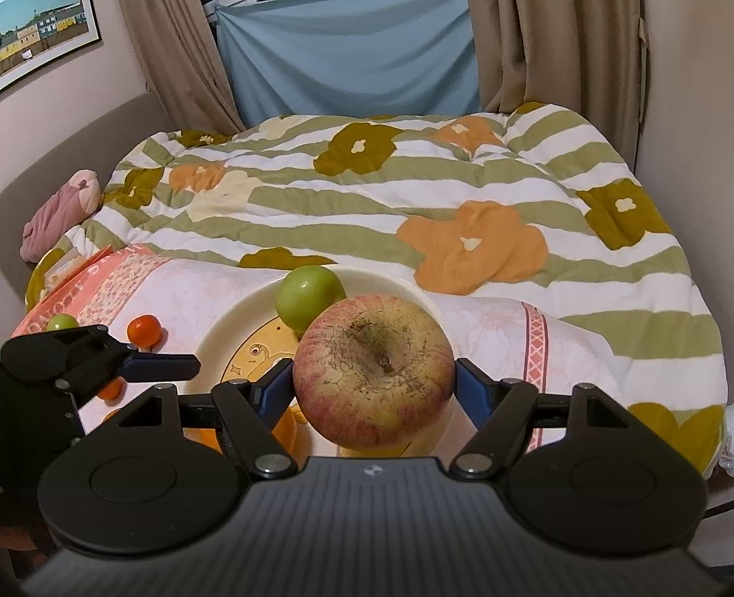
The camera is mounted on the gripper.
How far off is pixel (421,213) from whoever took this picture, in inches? Approximately 27.1in
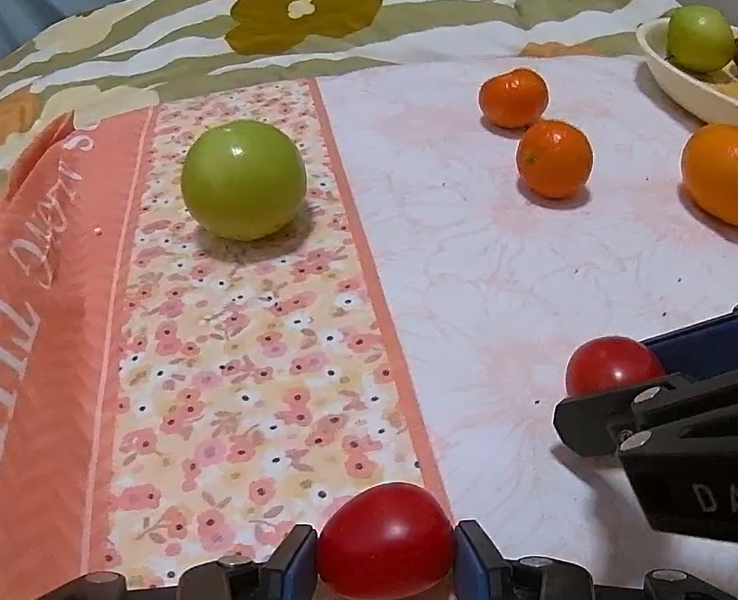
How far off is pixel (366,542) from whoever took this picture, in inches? Approximately 5.2in
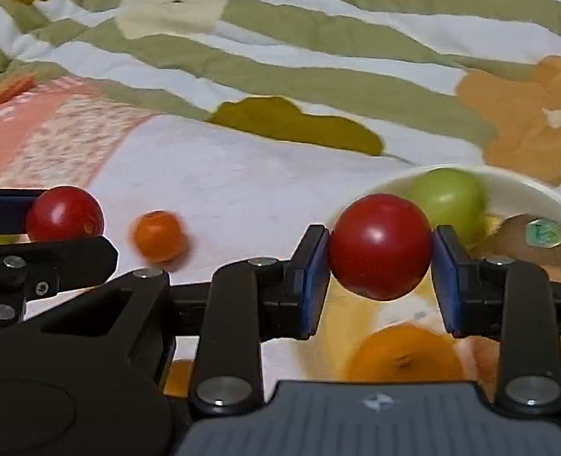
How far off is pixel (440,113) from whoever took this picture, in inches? Approximately 25.3in
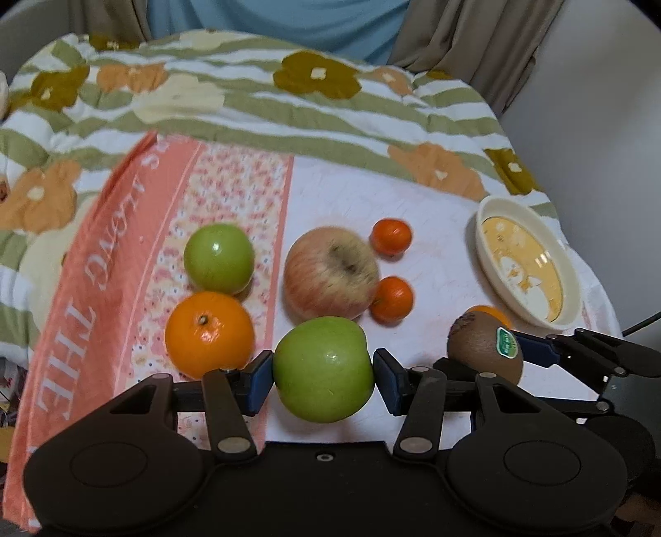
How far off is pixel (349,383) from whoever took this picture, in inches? Approximately 4.9in
